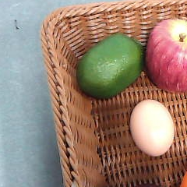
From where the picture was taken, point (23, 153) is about 38.0 cm away.
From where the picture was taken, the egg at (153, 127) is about 33.5 cm away.
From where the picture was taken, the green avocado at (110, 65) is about 35.7 cm away.
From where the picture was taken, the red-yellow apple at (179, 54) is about 34.3 cm away.
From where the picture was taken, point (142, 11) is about 40.2 cm away.
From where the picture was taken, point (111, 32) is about 41.3 cm away.
